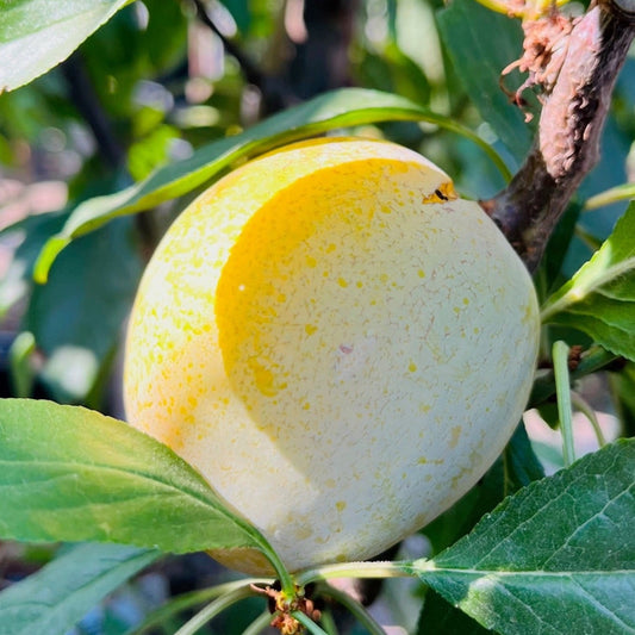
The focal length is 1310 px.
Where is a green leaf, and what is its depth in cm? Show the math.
Pixel: (249, 145)
Edges: (38, 260), (446, 117)
Size in the image = sqrt((446 - 38)^2 + (260 - 117)^2) = 432 px
Actual size ≈ 5.1 cm
Distance from the camera = focal length * actual size / size in the image = 1310 * 5.1 / 432 = 15.5 cm
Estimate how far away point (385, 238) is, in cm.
13.0
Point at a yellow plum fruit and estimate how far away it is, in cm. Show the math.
Pixel: (331, 348)
Edges: (285, 562), (378, 141)
Size in the image = sqrt((378 - 285)^2 + (562 - 141)^2) = 431 px
Actual size ≈ 4.3 cm
Distance from the camera = focal length * actual size / size in the image = 1310 * 4.3 / 431 = 13.1 cm
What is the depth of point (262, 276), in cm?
12.8
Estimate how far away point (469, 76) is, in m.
0.17
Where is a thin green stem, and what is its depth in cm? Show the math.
Pixel: (191, 602)
Edges: (126, 633), (269, 579)
Size in the image = sqrt((269 - 126)^2 + (633 - 579)^2) = 153 px
Actual size ≈ 1.8 cm
Distance from the camera = focal length * actual size / size in the image = 1310 * 1.8 / 153 = 15.4 cm
